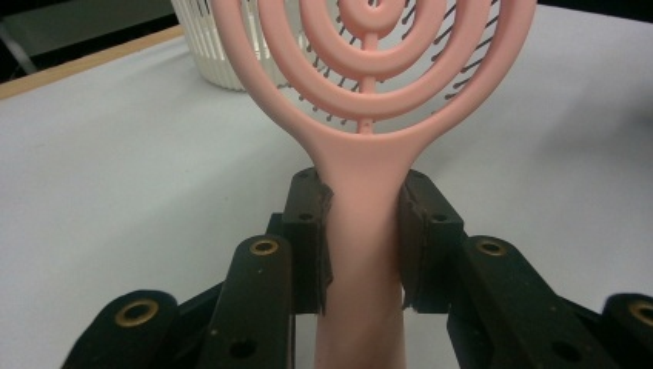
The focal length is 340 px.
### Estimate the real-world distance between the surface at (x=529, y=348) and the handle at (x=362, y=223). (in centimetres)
5.0 cm.

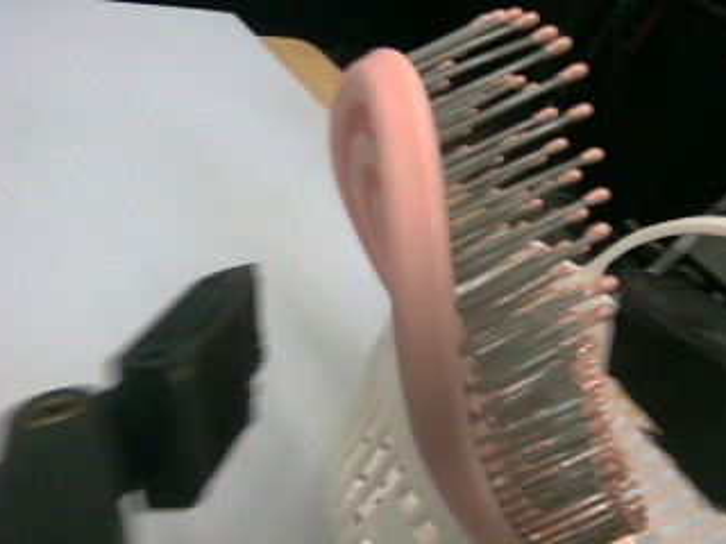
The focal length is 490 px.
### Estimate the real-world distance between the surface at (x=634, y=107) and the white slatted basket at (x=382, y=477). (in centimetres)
184.2 cm.

